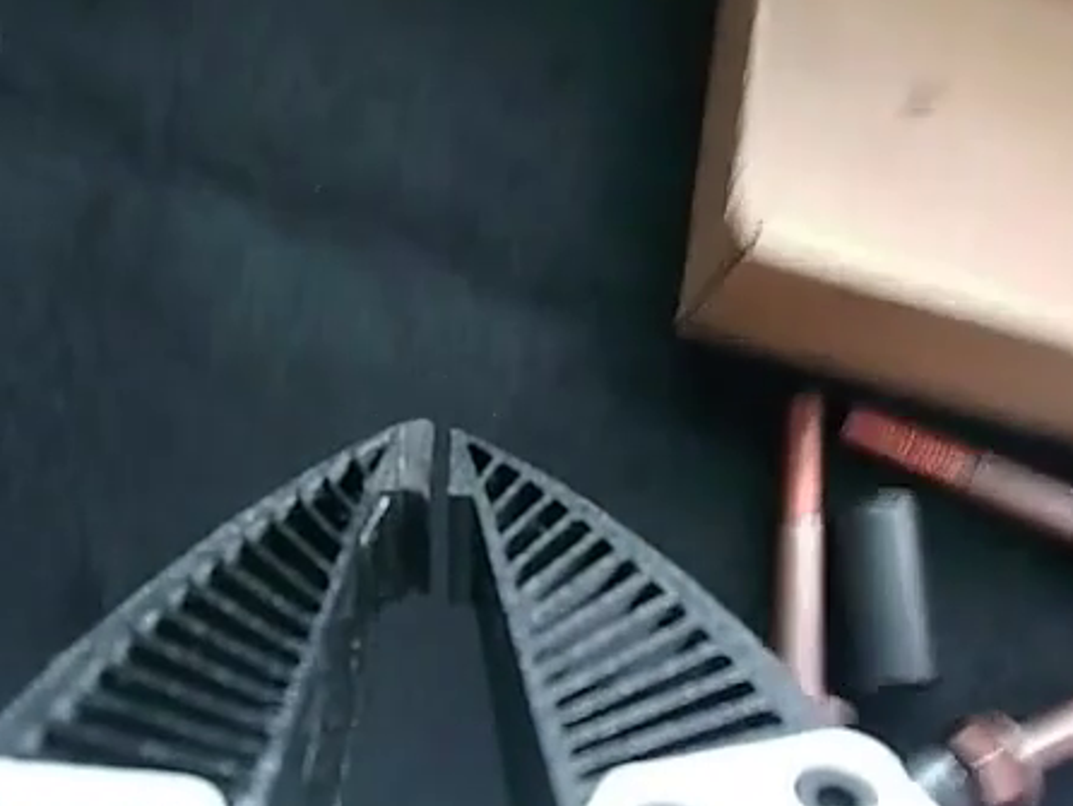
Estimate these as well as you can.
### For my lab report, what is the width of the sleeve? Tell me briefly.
1.7 centimeters or so.

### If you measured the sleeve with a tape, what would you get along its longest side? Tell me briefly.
It comes to about 3.3 centimeters.

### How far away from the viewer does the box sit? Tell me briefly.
Maybe 20.4 centimeters.

